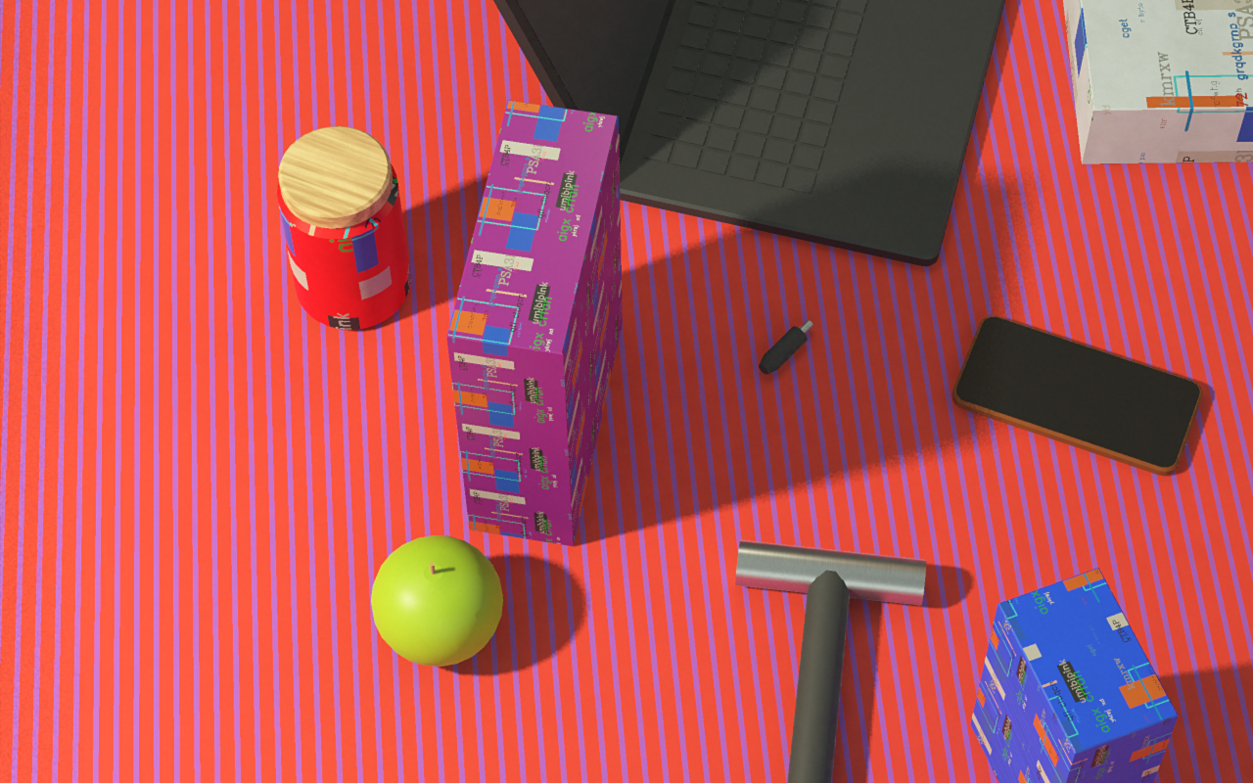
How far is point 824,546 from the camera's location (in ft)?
5.56

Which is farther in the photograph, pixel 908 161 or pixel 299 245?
pixel 908 161

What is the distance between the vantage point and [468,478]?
1.65m

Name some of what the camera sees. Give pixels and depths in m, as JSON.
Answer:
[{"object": "jar", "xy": [344, 227], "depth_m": 1.683}, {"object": "plug", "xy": [784, 347], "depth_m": 1.753}]

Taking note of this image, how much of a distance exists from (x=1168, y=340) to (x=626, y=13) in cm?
40.4

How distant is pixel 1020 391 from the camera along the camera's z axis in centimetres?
173.9

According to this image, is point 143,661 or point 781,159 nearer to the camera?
point 143,661

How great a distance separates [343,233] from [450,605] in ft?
0.79

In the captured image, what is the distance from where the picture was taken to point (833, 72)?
6.110 ft

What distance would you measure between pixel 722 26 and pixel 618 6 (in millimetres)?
96

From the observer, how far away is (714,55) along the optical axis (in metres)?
1.87

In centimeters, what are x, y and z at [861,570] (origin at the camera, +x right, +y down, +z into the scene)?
(13.8, 10.4, 165.6)

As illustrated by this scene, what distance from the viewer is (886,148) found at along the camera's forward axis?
72.10 inches

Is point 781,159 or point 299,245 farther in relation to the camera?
point 781,159

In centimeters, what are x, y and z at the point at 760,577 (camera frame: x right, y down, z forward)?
(7.8, 10.9, 166.2)

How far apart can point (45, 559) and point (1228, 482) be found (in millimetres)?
713

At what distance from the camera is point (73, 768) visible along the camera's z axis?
5.327 ft

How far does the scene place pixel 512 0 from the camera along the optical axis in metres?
1.69
